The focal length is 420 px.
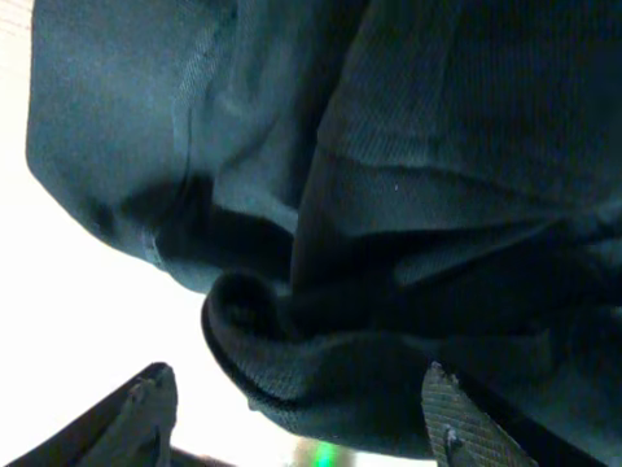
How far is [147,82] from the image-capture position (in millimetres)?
144

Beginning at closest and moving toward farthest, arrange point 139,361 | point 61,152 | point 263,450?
point 61,152 < point 139,361 < point 263,450

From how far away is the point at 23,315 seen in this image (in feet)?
0.974

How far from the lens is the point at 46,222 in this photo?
225 millimetres

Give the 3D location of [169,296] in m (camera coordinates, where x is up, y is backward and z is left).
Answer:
(-0.035, -0.235, 0.080)

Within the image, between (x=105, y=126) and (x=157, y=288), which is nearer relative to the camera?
(x=105, y=126)

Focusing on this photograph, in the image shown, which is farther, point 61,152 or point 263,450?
point 263,450

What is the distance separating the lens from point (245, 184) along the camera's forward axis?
158mm

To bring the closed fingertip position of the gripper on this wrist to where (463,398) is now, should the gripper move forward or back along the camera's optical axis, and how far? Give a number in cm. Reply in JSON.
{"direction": "back", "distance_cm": 2.0}

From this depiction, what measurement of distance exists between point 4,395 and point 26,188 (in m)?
0.310

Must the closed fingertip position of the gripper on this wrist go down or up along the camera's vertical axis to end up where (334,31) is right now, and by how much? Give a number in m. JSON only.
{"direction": "up", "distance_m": 0.092}

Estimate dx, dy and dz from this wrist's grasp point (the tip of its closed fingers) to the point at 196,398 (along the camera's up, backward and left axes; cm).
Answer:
(-8.5, -20.5, 8.0)

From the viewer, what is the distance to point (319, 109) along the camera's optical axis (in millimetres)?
133

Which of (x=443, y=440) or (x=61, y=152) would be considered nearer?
(x=443, y=440)

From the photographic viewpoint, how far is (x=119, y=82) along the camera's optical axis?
0.147 metres

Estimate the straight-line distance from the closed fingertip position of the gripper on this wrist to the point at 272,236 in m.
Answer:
0.079

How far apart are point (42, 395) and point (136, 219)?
316mm

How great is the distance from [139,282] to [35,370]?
7.83 inches

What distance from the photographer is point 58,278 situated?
0.254 m

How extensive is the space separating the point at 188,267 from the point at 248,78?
0.074 m

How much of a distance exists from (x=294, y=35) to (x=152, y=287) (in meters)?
0.165

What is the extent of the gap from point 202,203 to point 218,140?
1.11 inches

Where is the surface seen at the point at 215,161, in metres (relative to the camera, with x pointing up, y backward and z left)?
(0.027, -0.158, 0.036)

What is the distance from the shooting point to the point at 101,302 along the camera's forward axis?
0.258 meters

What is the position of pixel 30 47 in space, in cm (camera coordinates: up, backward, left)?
(7.3, -16.2, 11.1)

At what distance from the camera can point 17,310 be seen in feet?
0.965

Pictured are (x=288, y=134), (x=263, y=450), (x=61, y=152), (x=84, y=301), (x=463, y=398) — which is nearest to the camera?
(x=463, y=398)
